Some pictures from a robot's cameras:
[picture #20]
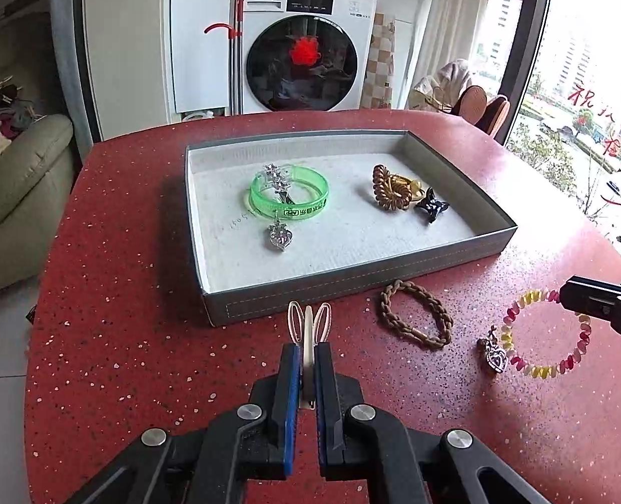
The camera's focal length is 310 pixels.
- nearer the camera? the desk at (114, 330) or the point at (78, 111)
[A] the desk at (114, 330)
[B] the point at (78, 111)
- A
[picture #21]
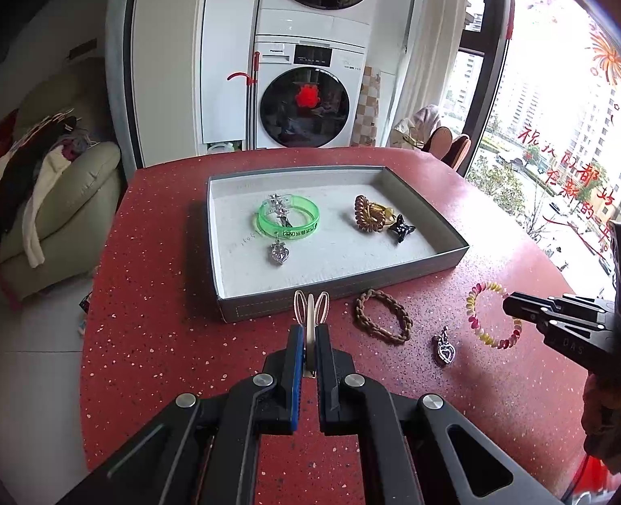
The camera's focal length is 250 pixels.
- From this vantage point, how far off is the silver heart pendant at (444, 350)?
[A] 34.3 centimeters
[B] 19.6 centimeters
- B
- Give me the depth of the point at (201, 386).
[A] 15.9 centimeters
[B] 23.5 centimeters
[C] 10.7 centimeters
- A
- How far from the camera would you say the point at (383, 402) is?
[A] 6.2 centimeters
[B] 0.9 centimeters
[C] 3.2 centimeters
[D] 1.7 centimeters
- A
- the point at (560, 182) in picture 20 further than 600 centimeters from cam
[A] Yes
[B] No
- B
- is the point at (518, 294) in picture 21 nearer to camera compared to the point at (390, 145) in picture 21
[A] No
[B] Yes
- B
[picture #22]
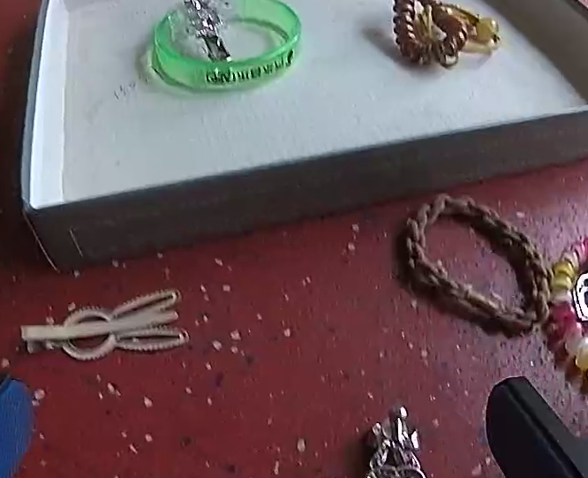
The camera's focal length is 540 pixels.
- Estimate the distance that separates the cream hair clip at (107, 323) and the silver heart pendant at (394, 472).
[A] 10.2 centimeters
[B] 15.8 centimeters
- A
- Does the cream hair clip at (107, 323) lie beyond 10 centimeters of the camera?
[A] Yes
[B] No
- A
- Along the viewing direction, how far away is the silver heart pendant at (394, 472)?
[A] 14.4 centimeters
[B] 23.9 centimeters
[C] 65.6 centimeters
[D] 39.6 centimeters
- A
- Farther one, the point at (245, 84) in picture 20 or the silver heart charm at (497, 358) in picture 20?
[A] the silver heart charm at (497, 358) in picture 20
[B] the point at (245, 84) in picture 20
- B
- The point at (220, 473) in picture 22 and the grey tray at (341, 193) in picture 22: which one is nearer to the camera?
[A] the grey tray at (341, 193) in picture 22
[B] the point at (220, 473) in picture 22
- B
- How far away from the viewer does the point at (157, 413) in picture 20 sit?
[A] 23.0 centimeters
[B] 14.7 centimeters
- B
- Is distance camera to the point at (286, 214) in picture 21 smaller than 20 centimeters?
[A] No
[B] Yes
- A
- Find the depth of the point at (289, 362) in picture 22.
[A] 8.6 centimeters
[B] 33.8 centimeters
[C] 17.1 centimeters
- C
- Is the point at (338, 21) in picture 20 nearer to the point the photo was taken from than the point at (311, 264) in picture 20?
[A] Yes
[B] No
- B
